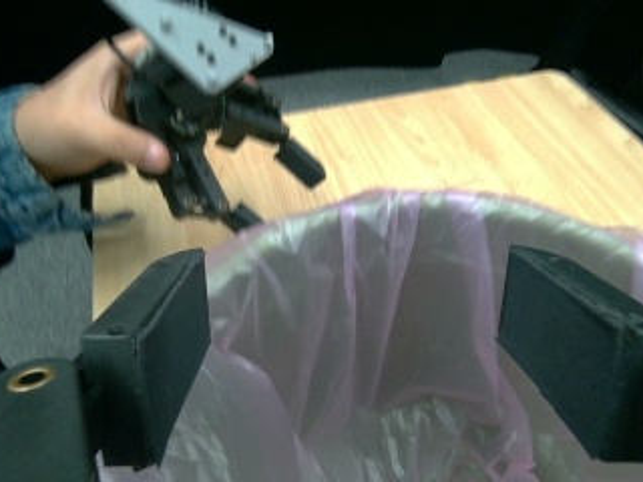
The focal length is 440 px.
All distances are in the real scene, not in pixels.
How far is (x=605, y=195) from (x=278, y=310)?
0.418 m

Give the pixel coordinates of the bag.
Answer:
(372, 332)

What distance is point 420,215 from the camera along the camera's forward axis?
168mm

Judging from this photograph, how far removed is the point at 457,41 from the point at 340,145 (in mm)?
1192

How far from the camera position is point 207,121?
0.921 ft

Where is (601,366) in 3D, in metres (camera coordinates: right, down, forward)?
(0.045, 0.020, 0.070)

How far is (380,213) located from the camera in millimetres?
168

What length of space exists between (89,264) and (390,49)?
3.641ft

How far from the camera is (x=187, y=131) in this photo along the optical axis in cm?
26.5

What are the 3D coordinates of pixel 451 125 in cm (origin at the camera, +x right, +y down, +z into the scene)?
(14.9, -13.3, 50.6)

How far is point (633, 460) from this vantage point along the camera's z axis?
0.231 ft

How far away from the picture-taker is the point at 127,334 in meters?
0.065

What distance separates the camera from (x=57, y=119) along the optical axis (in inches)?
9.98

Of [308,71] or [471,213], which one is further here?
[308,71]

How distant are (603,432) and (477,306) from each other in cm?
11.5

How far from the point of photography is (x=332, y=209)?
167 millimetres

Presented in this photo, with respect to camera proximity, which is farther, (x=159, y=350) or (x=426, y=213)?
(x=426, y=213)

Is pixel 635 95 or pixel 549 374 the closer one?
pixel 549 374
